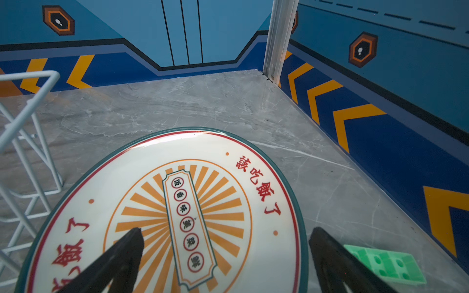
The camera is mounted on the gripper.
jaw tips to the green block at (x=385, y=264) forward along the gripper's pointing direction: 0.9 inches.
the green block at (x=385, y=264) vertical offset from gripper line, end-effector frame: Down: 2.8 inches.
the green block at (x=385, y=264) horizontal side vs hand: Right.
